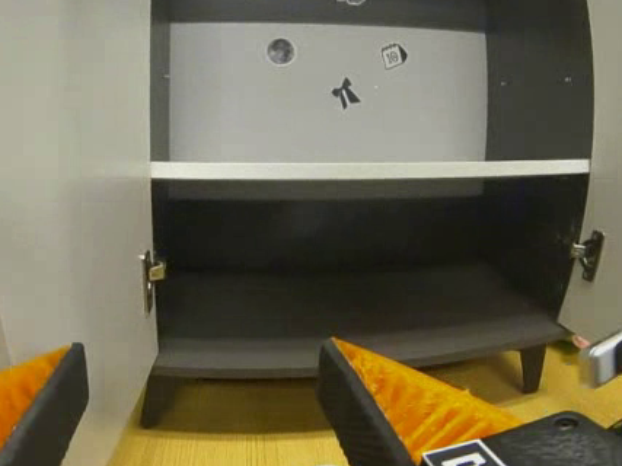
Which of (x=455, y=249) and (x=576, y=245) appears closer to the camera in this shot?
(x=576, y=245)

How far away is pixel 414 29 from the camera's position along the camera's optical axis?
61.8 cm

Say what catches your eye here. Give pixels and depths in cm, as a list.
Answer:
- cabinet [369, 172]: 39.4 cm

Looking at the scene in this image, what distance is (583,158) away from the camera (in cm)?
45.9

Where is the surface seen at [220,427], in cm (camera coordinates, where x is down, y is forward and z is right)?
(25.2, 47.8, -8.8)

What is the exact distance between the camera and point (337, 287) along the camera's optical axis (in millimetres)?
599

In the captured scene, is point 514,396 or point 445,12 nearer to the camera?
point 514,396

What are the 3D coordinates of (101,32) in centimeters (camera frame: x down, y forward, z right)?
(-13.1, 22.7, -12.0)

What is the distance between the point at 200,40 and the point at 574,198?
0.535 meters

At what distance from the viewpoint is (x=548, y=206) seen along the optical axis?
527 mm

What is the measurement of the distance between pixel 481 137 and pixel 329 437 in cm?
53.1

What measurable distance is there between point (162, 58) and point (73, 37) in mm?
345

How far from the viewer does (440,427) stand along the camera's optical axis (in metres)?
0.107

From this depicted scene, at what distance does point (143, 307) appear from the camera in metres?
0.367

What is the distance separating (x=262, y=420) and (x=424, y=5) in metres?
0.669

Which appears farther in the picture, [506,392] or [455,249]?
[455,249]

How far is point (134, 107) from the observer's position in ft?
1.058

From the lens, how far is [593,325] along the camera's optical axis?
1.420ft
